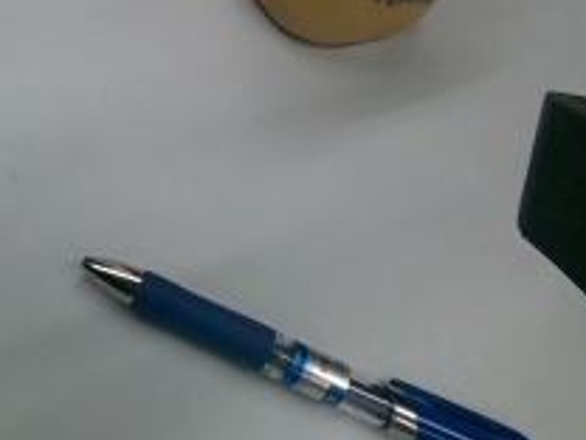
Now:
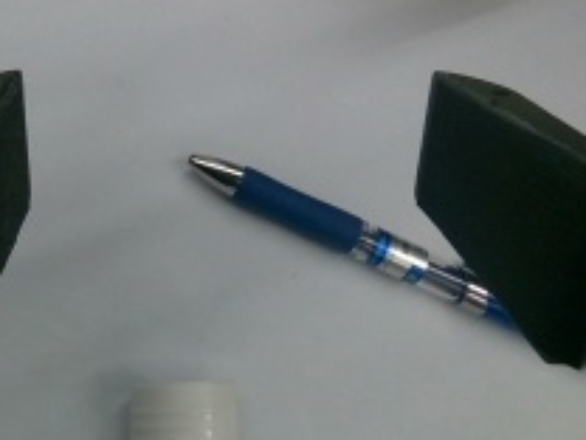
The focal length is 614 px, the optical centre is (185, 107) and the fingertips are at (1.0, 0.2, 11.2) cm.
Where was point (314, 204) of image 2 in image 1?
[221, 314]
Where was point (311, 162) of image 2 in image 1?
[223, 263]
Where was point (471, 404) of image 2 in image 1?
out of view
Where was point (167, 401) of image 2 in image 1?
out of view
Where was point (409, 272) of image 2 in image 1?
[329, 392]
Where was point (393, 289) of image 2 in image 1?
[312, 412]
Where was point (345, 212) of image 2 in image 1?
[256, 323]
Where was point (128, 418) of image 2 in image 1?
out of view
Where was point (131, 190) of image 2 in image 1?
[13, 299]
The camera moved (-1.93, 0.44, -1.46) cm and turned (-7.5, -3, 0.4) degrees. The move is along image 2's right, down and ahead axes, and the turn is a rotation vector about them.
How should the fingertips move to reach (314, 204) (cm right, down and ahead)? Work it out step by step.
Match in image 1: (221, 314)
Lens distortion: small
With the camera's turn undone = (221, 314) rotated by (7.5, 3, -0.4) degrees = (253, 228)
Parallax in x = 253 − 314 = -61 px
Pixels from centre = 253 − 185 = 68 px
Depth = (focal length × move right − pixels from centre × move ahead) / parallax = (614 × (-1.93) − 68 × (-1.46)) / (-61) = (-1185.02 − (-99.28)) / (-61) = -1085.74 / (-61) = 17.8 cm
Right of the camera = (x − centre x) × depth / focal length = (314 − 185) × 17.8 / 614 = 3.7 cm
Down from the camera = (y − centre y) × depth / focal length = (204 − 107) × 17.8 / 614 = 2.8 cm
Offset = (right, down, depth) − fingertips = (3.7, 2.8, 17.8) − (1.0, 0.2, 11.2) = (2.7, 2.6, 6.6) cm
Between the fingers? no
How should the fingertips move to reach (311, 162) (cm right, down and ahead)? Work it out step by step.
Match in image 1: (223, 263)
Lens distortion: small
With the camera's turn undone = (223, 263) rotated by (7.5, 3, -0.4) degrees = (255, 180)
Parallax in x = 255 − 311 = -56 px
Pixels from centre = 255 − 185 = 70 px
Depth = (focal length × move right − pixels from centre × move ahead) / parallax = (614 × (-1.93) − 70 × (-1.46)) / (-56) = (-1185.02 − (-102.2)) / (-56) = -1082.82 / (-56) = 19.3 cm
Right of the camera = (x − centre x) × depth / focal length = (311 − 185) × 19.3 / 614 = 4.0 cm
Down from the camera = (y − centre y) × depth / focal length = (162 − 107) × 19.3 / 614 = 1.7 cm
Offset = (right, down, depth) − fingertips = (4.0, 1.7, 19.3) − (1.0, 0.2, 11.2) = (3.0, 1.5, 8.1) cm
Between the fingers? no
